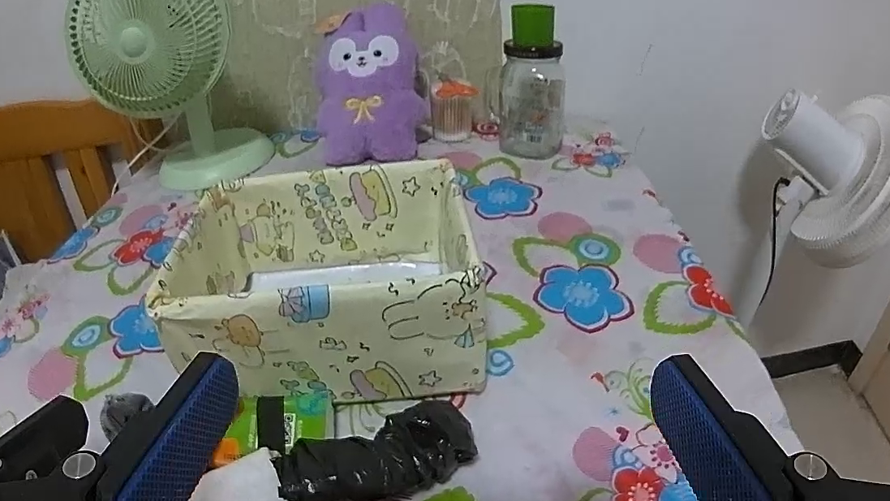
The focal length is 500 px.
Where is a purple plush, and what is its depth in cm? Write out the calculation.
Location: (367, 114)
Edge pixels: (318, 88), (415, 79)
Size in pixels = sqrt((415 - 318)**2 + (88 - 79)**2) = 97 px
Physical size ~ 12.7 cm
Distance from the camera = focal length * physical size / size in pixels = 500 * 12.7 / 97 = 65.5 cm
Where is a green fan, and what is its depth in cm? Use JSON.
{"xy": [147, 23], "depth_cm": 44.9}
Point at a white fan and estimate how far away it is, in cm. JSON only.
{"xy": [859, 162], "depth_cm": 53.8}
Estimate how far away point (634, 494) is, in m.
0.238
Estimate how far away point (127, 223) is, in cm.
53.0
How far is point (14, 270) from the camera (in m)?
0.622
